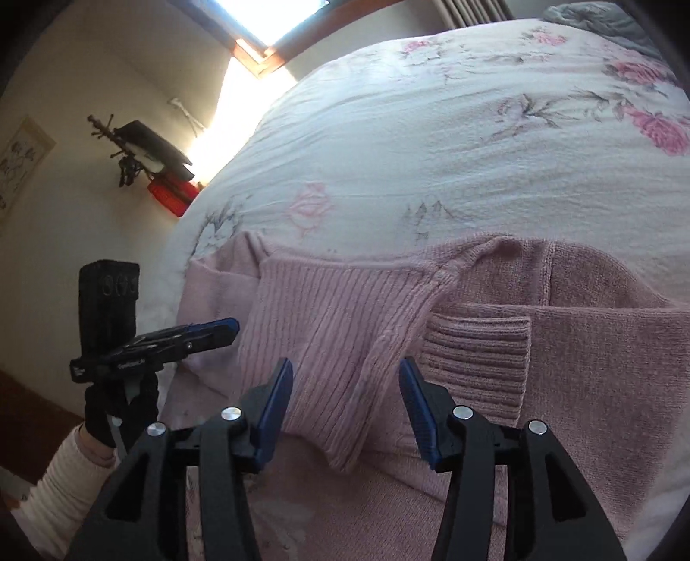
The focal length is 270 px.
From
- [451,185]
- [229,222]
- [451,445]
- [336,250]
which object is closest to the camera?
[451,445]

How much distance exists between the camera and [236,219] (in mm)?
380

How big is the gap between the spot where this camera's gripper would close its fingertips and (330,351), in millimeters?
59

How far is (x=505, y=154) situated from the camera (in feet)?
0.599

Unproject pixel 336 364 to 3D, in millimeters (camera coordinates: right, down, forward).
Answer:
(-6, 50, 180)

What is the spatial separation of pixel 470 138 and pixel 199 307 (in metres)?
0.380

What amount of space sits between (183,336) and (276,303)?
88mm

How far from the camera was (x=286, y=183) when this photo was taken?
34.0cm

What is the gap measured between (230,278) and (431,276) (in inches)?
8.96

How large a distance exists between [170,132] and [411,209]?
2.539 m

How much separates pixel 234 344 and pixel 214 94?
2.361 meters

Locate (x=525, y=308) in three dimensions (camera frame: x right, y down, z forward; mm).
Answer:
(102, 8, 123)

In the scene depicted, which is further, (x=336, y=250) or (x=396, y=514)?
(x=336, y=250)

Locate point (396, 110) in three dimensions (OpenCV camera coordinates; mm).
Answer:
(74, -266, 312)

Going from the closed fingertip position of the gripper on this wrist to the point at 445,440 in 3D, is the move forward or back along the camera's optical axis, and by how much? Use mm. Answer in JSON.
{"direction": "back", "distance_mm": 61}

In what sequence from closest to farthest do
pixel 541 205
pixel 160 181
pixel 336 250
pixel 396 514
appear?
pixel 396 514, pixel 541 205, pixel 336 250, pixel 160 181

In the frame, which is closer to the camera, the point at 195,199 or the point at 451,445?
the point at 451,445

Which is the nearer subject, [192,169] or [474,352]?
[474,352]

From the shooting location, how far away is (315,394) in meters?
0.177

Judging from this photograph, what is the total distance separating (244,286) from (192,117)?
8.113 feet

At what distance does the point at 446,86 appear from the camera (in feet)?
0.939

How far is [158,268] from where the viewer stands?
543 millimetres

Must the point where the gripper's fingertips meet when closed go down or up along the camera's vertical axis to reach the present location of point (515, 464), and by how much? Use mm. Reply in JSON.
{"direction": "down", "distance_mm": 18}

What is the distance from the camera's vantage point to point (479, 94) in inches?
9.15

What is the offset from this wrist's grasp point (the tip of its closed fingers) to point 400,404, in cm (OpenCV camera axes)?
(3.3, 3.1, 2.2)

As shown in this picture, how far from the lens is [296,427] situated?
0.175 m

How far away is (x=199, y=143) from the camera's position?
185.9cm
